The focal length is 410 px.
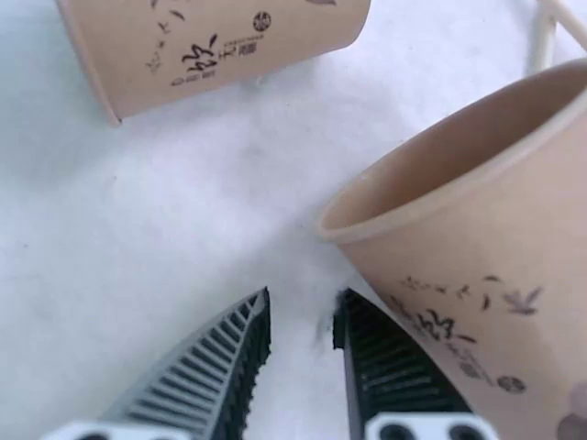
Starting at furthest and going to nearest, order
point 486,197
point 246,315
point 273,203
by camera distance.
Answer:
point 273,203, point 246,315, point 486,197

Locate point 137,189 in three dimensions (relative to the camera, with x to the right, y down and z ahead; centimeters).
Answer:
(-5.7, -1.1, 15.0)

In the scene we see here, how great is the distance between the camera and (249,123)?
6.26 inches

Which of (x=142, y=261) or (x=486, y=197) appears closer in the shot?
(x=486, y=197)

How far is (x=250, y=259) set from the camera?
0.147 m

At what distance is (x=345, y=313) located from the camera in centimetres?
11.9

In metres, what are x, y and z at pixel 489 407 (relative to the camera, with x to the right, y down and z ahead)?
(0.045, 0.043, 0.096)

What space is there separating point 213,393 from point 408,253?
0.051m

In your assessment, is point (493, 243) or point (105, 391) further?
point (105, 391)

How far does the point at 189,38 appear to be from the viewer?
0.109 meters

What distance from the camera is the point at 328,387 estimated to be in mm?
139

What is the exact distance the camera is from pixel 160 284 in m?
0.143

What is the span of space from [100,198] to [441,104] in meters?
0.135

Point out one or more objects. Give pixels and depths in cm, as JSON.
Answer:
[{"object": "paper cup", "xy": [477, 266], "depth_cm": 8.0}]

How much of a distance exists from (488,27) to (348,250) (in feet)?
0.433

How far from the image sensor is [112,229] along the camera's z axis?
14.6 centimetres

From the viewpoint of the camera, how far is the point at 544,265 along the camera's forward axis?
0.076 m

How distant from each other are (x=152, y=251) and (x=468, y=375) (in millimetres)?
106
